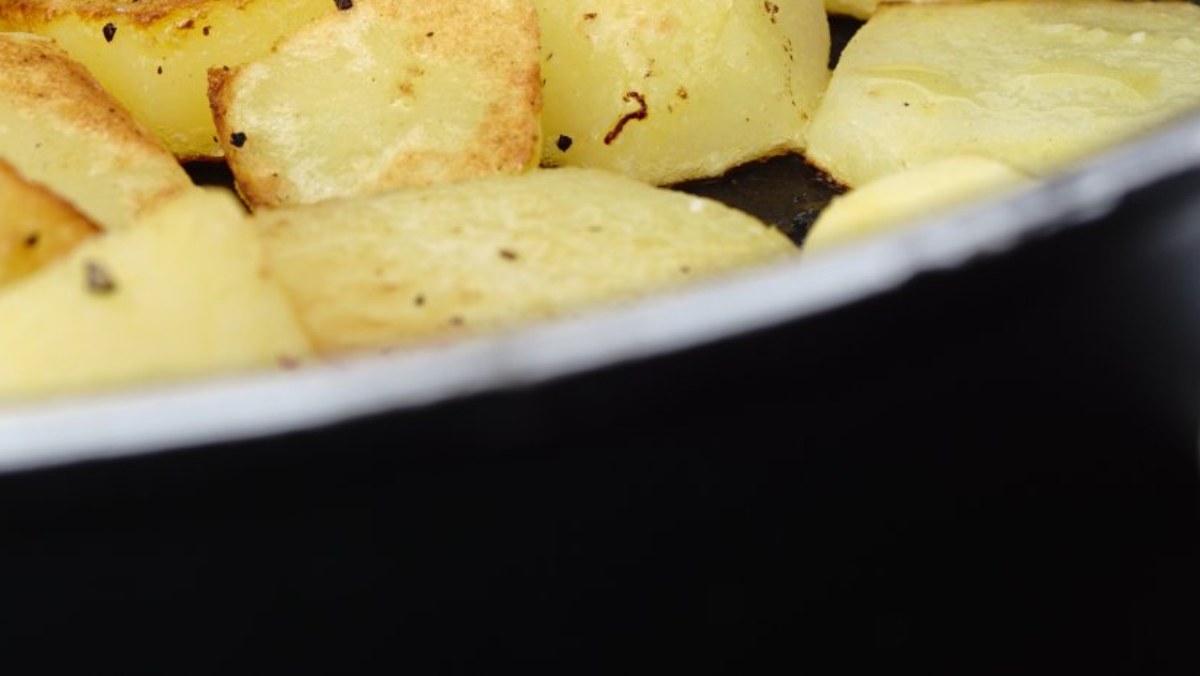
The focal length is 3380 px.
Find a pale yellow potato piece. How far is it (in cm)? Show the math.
Location: (494, 255)
Edges: (274, 274), (779, 231)
Span in the image = √((779 − 274)² + (274 − 231)²) = 507 px
Real span ≈ 3.8 cm
Depth = focal length × real span ÷ span in the image = 3380 × 3.8 ÷ 507 = 25.3 cm
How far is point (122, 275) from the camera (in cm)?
21.8
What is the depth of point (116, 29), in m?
0.291
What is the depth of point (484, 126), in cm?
27.5
